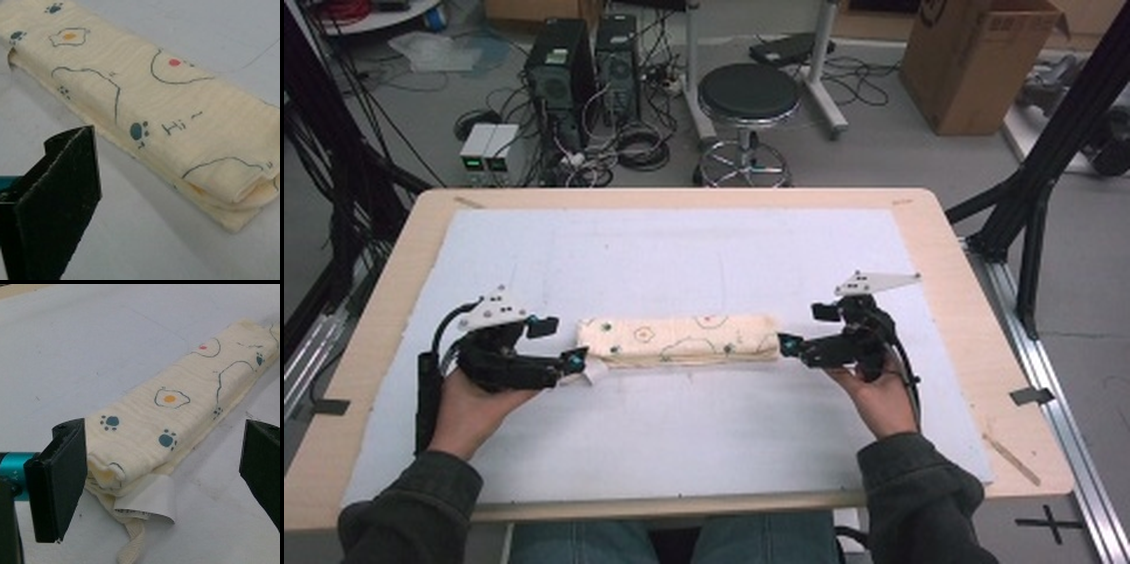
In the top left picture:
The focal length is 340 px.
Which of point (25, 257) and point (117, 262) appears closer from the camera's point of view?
point (25, 257)

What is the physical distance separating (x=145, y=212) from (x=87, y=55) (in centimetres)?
12.4

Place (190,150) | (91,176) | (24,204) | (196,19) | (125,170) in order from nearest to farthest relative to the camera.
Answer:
(24,204), (91,176), (190,150), (125,170), (196,19)

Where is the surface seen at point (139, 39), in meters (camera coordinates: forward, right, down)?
(0.249, 0.000, -0.073)

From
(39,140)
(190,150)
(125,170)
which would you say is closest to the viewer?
(190,150)

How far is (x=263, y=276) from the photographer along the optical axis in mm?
149

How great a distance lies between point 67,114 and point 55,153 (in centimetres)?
17.4

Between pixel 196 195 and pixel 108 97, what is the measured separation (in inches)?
3.19

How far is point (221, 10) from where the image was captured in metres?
0.27

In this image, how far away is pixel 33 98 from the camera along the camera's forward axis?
0.915ft

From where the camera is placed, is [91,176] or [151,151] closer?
[91,176]

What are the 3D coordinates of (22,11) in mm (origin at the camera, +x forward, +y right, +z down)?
(308, -99, -111)

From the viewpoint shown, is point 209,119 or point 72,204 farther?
point 209,119

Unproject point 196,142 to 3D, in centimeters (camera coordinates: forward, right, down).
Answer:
(17.2, 2.9, 0.1)

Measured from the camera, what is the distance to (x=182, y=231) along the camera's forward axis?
175 mm

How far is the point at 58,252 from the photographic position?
0.08 metres

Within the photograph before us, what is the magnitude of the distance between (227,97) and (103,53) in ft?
0.34

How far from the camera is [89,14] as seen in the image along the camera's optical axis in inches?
11.39

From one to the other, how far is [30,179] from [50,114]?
7.54 inches

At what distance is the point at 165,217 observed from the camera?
0.599 feet

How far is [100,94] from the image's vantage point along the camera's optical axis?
0.703 ft

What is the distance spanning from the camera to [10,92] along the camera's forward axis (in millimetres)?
293

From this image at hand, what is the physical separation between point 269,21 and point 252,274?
0.19m
